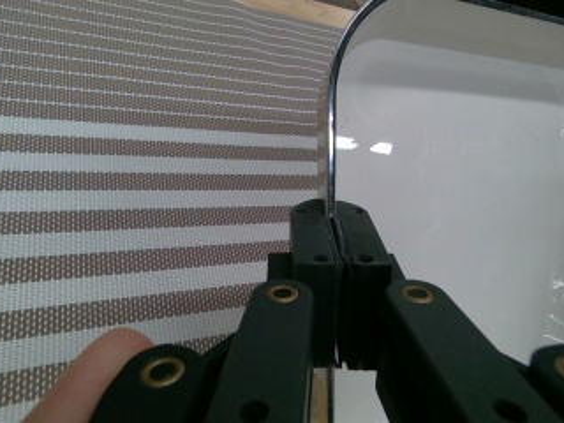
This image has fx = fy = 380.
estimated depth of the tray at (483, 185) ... 0.164 meters.
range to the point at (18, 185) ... 0.178 meters.
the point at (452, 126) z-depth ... 0.162 meters.
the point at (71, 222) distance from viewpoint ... 0.177 meters.
